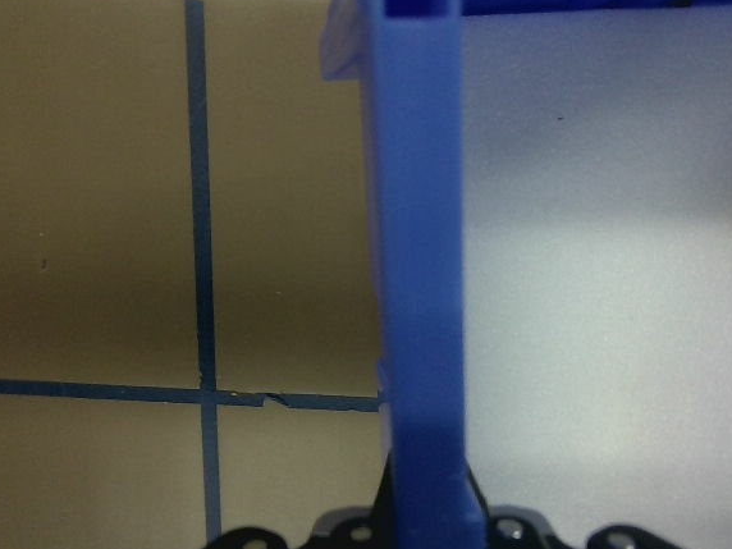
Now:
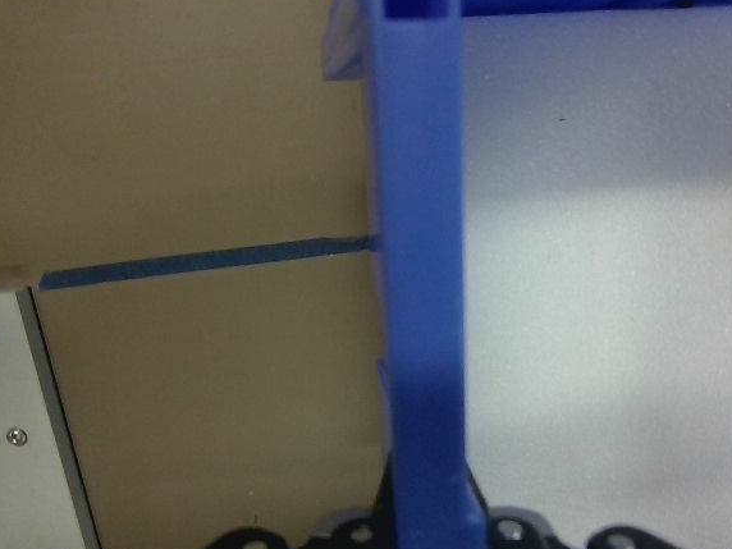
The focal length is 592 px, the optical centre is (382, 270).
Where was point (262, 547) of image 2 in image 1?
on the gripper
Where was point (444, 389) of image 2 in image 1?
moved
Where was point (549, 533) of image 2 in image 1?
on the gripper
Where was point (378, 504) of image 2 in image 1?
on the gripper
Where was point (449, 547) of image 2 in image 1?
moved
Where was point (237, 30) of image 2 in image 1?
out of view
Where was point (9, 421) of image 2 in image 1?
out of view
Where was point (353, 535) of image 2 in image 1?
on the gripper
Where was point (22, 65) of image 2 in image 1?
out of view
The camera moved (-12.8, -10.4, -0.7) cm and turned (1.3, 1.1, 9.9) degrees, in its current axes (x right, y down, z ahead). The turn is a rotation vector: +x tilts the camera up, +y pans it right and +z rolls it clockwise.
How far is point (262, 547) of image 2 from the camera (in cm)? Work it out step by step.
Match in image 1: it moves with the camera, so can't triangulate
Depth by eye ≈ 10.7 cm
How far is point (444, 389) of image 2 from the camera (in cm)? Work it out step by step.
Match in image 1: it moved, so can't triangulate
Depth by eye ≈ 10.8 cm
